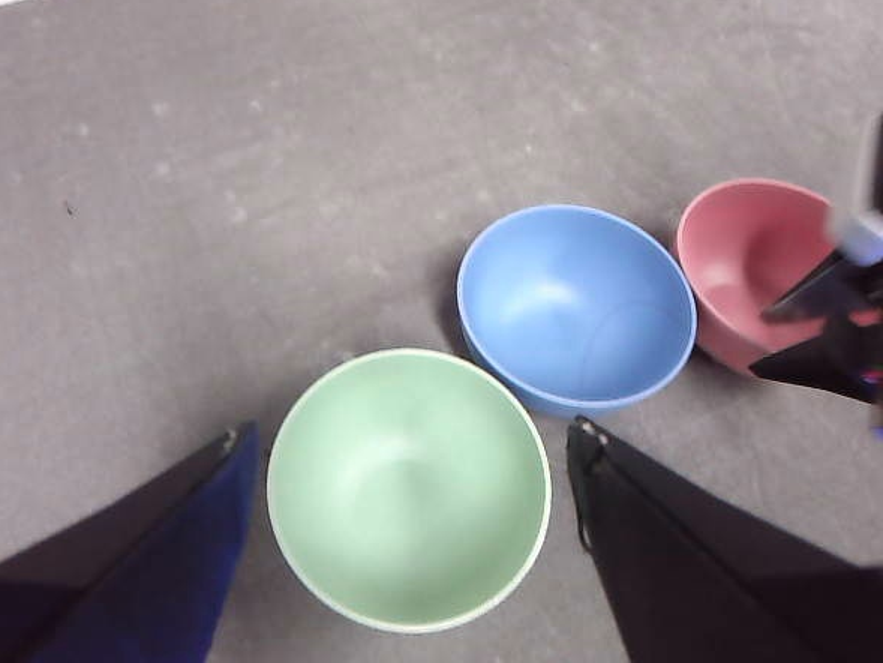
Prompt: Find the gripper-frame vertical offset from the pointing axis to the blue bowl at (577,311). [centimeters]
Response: Down by 10.7 cm.

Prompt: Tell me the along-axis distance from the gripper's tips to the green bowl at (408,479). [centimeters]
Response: Around 24.8 cm.

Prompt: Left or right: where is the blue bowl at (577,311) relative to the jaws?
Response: Right.

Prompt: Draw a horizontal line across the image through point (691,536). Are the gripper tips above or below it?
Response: Above.

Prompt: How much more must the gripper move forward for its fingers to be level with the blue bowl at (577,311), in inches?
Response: Around 13.7 in.

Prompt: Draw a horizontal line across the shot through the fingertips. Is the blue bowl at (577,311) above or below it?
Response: Above.

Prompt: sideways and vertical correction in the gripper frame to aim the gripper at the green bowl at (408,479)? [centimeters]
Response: Left by 0.4 cm, down by 18.2 cm.

